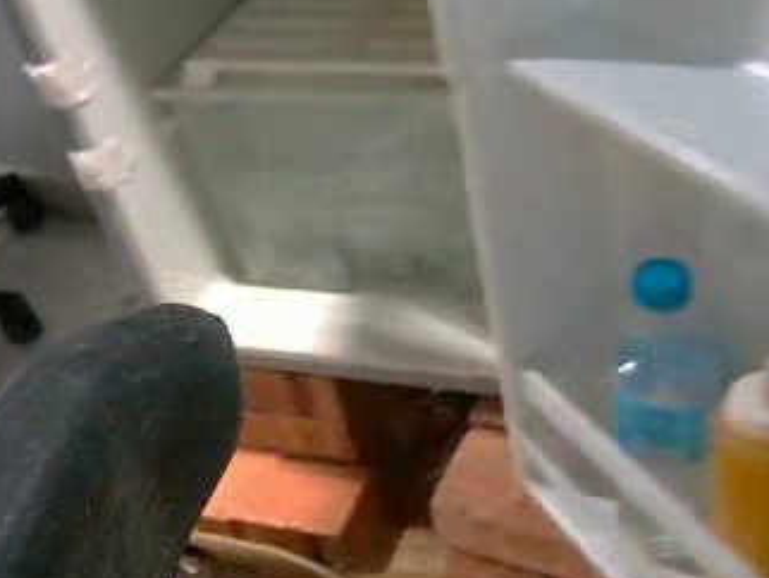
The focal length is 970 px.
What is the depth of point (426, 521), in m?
1.040
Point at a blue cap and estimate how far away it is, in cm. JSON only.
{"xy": [660, 283], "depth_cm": 50.7}
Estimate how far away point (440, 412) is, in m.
1.137
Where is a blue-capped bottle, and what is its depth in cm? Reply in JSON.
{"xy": [669, 364], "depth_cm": 53.0}
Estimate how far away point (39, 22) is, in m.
0.737
